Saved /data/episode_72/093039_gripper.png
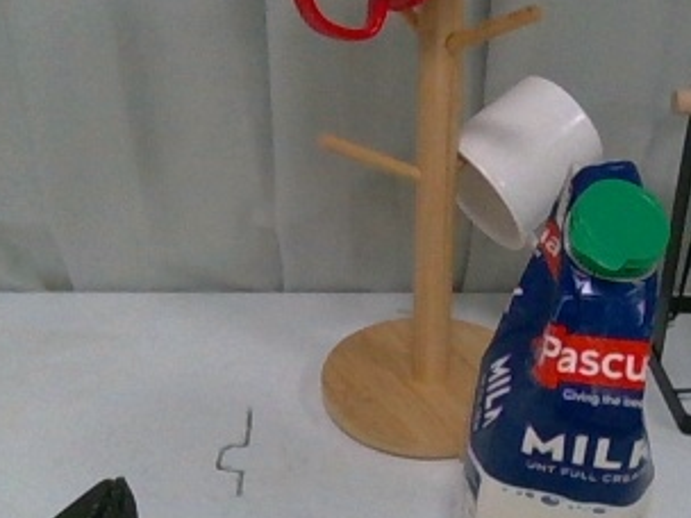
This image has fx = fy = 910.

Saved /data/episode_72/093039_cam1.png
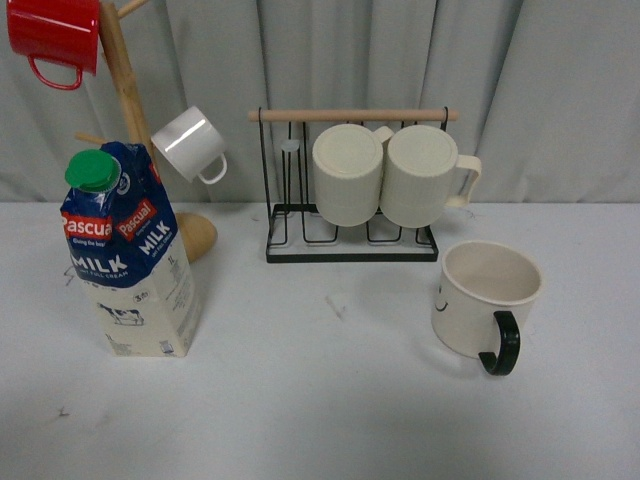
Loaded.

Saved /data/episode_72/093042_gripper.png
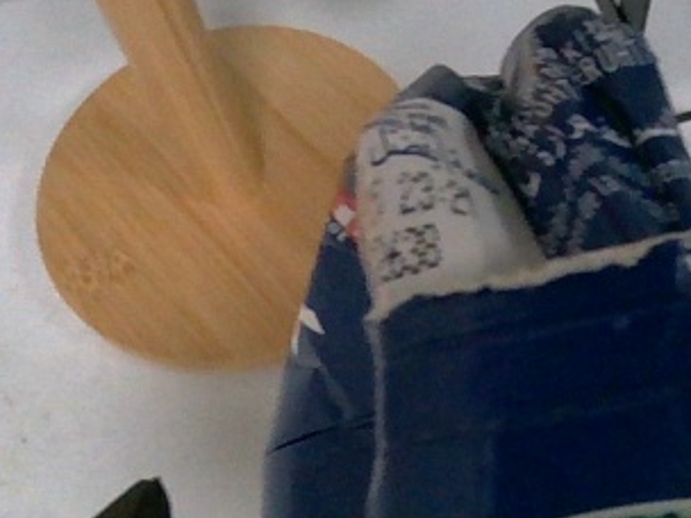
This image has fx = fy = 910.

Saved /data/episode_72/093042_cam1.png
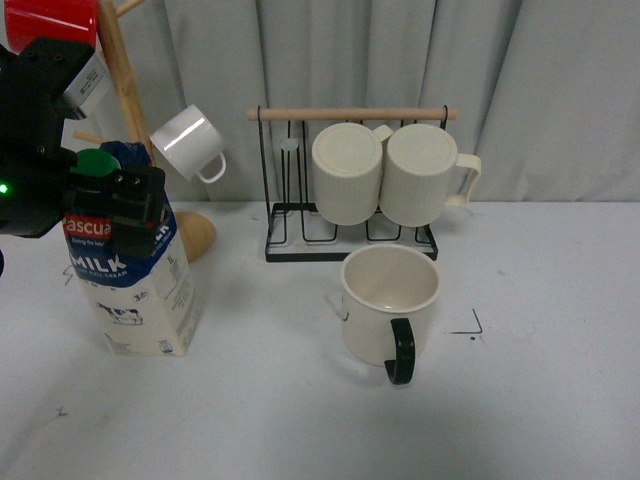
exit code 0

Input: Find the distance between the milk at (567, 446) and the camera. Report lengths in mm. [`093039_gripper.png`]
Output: Roughly 300 millimetres.
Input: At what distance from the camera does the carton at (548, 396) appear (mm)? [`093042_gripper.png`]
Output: Roughly 60 millimetres.
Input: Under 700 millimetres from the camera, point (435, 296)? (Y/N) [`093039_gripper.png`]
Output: Y.
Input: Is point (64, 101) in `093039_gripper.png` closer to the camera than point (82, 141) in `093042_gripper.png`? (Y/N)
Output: N.
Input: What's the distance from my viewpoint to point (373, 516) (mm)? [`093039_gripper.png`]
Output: Roughly 452 millimetres.
